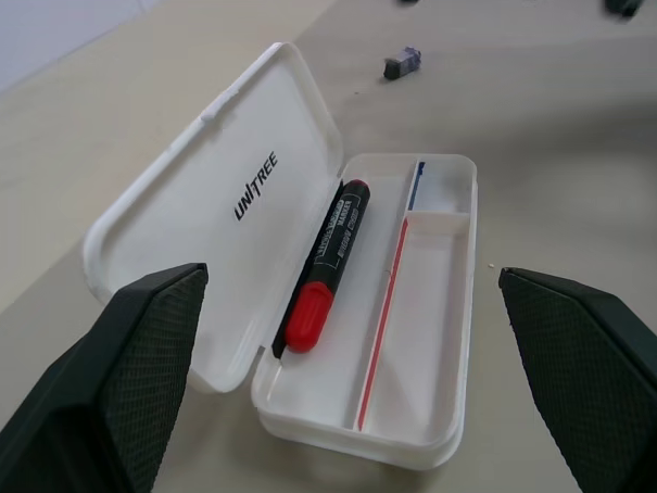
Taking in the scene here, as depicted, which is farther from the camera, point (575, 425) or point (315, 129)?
point (315, 129)

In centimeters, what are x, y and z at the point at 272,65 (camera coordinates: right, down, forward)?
(-3.3, -10.6, 25.0)

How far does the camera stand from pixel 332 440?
6.81 inches

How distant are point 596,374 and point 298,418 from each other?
0.133 metres

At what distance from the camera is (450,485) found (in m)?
0.157

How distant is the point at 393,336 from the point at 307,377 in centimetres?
4.7

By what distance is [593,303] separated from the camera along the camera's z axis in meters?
0.072

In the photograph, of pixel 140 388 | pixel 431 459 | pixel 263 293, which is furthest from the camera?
pixel 263 293

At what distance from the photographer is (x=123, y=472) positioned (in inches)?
2.42

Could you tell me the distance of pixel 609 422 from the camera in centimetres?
6.5

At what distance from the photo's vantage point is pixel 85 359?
0.061m

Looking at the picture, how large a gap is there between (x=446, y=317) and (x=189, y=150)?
0.146 meters

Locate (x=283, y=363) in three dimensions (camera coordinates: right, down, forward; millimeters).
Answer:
(-22, 58, 211)

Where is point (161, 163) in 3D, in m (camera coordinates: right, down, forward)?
(-0.065, -0.033, 0.167)

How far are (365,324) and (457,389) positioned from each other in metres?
0.058

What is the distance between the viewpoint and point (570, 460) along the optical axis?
0.073 metres

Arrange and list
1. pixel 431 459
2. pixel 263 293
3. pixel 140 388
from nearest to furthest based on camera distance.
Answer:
1. pixel 140 388
2. pixel 431 459
3. pixel 263 293

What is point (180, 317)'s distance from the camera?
0.279 feet

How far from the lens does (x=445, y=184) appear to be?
296 mm

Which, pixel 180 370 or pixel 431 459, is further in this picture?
pixel 431 459

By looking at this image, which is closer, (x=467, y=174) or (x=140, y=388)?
(x=140, y=388)

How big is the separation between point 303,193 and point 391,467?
0.171 metres
